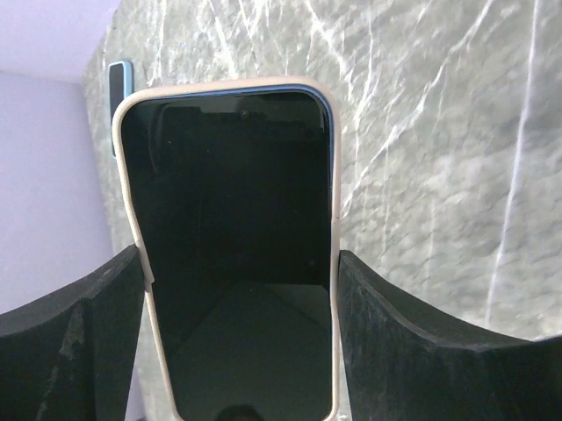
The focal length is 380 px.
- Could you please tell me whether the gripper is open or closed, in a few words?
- Closed around an object
- Please tell me the depth of the beige case at (335,175) as seen from the camera. Roughly is fine.
- About 13 cm
- what is distance between the surface at (551,233) and the beige case at (335,175)
Roughly is fine.
- About 15 cm
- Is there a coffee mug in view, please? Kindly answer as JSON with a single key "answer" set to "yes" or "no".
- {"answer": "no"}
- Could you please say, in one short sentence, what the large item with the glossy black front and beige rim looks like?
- It looks like a smartphone or similar device in a beige case.
